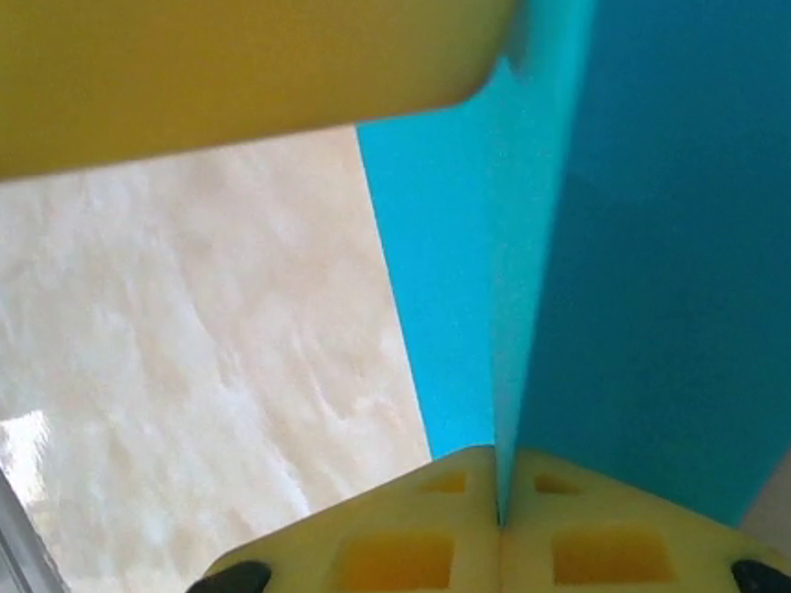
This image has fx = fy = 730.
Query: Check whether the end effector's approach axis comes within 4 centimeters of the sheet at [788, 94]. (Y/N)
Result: N.
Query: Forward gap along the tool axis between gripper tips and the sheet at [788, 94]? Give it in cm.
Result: 0.6
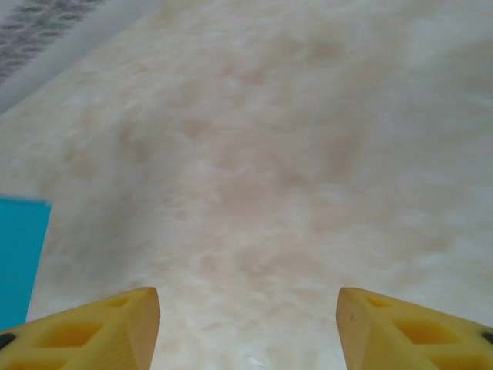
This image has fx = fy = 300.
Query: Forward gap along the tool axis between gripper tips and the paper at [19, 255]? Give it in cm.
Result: 8.8
